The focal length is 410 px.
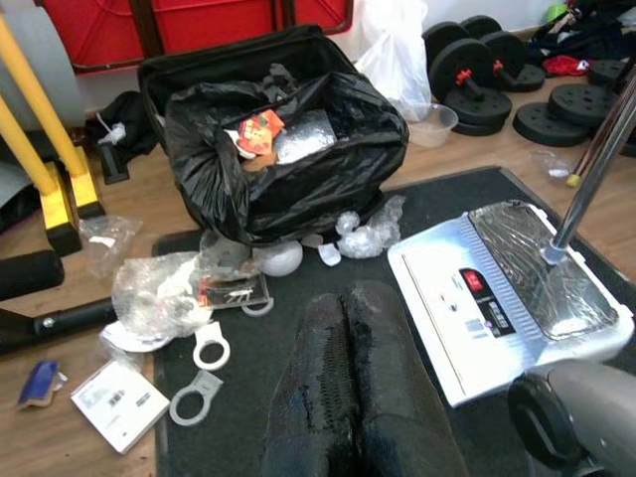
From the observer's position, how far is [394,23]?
4.127 feet

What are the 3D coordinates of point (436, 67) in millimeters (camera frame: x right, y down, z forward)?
(344, -542, 1279)

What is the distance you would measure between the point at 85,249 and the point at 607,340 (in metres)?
1.013

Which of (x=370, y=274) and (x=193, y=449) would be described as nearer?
(x=193, y=449)

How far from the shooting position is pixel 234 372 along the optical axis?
69.5 centimetres

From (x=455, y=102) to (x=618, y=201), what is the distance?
0.533 meters

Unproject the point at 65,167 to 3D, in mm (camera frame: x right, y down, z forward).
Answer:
(-709, -185, 1057)

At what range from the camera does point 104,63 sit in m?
1.097

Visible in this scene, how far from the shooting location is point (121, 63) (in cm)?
111.0

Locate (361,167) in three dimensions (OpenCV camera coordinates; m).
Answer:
(0.069, -0.148, 0.857)

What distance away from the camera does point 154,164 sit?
1.153 metres

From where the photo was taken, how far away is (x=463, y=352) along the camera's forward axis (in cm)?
62.3

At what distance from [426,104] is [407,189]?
1.268ft

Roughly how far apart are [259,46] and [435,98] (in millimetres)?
673

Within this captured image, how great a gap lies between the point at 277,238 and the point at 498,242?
15.86 inches

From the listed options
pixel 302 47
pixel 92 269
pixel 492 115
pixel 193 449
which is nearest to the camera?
pixel 193 449

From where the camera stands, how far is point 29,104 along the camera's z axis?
877 mm

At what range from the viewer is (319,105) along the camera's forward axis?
0.993m

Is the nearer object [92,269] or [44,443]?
[44,443]

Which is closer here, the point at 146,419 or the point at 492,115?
the point at 146,419

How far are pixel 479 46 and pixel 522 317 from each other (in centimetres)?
99.5

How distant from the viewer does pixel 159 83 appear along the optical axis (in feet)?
2.883

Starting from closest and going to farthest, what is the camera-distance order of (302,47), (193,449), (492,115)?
(193,449) → (302,47) → (492,115)
